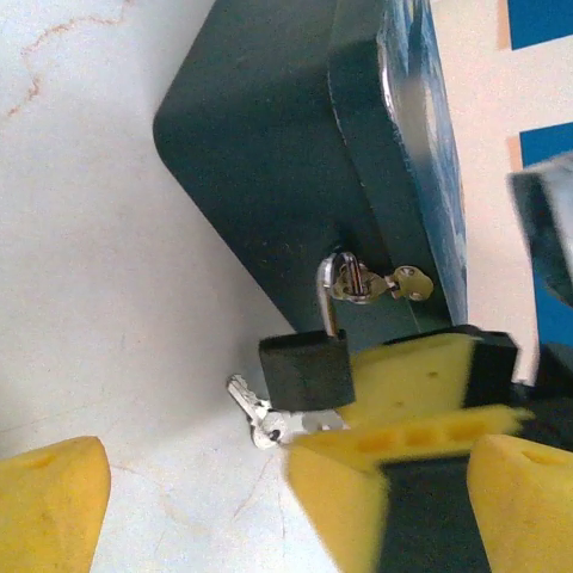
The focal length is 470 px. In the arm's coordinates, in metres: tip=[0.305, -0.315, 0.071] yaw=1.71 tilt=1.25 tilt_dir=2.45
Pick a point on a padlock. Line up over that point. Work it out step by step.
Padlock: at (307, 370)
Spot straight below the gripper: (87, 451)
Error right in the picture ≈ 0.063 m
Error up in the picture ≈ 0.023 m
Picture right, in the arm's axes = (cos(yaw), sin(yaw)) = (cos(1.71), sin(1.71)) = (-0.139, 0.990)
Picture up, in the arm's axes = (-sin(yaw), cos(yaw)) = (-0.990, -0.139)
Move = error right * picture right + error up * picture up = 0.063 * (-0.139, 0.990) + 0.023 * (-0.990, -0.139) = (-0.032, 0.059) m
New position = tip + move = (0.305, -0.315) + (-0.032, 0.059) = (0.273, -0.256) m
Length of the move = sqrt((-0.032)^2 + 0.059^2) = 0.067 m
Lined up to begin with (within 0.02 m)? 0.067 >= 0.02, so no
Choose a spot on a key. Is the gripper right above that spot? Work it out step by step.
Key: at (253, 408)
Spot straight below the gripper: (87, 451)
Error right in the picture ≈ 0.077 m
Error up in the picture ≈ 0.009 m
Picture right, in the arm's axes = (cos(yaw), sin(yaw)) = (cos(1.71), sin(1.71)) = (-0.139, 0.990)
Picture up, in the arm's axes = (-sin(yaw), cos(yaw)) = (-0.990, -0.139)
Move = error right * picture right + error up * picture up = 0.077 * (-0.139, 0.990) + 0.009 * (-0.990, -0.139) = (-0.020, 0.075) m
New position = tip + move = (0.305, -0.315) + (-0.020, 0.075) = (0.285, -0.240) m
Length of the move = sqrt((-0.020)^2 + 0.075^2) = 0.078 m
Lined up (within 0.02 m)? 0.078 >= 0.02, so no
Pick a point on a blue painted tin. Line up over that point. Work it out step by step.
Blue painted tin: at (256, 155)
Spot straight below the gripper: (87, 451)
Error right in the picture ≈ 0.020 m
Error up in the picture ≈ 0.082 m
Picture right, in the arm's axes = (cos(yaw), sin(yaw)) = (cos(1.71), sin(1.71)) = (-0.139, 0.990)
Picture up, in the arm's axes = (-sin(yaw), cos(yaw)) = (-0.990, -0.139)
Move = error right * picture right + error up * picture up = 0.020 * (-0.139, 0.990) + 0.082 * (-0.990, -0.139) = (-0.084, 0.008) m
New position = tip + move = (0.305, -0.315) + (-0.084, 0.008) = (0.221, -0.307) m
Length of the move = sqrt((-0.084)^2 + 0.008^2) = 0.084 m
Lined up to begin with (within 0.02 m)? 0.084 >= 0.02, so no
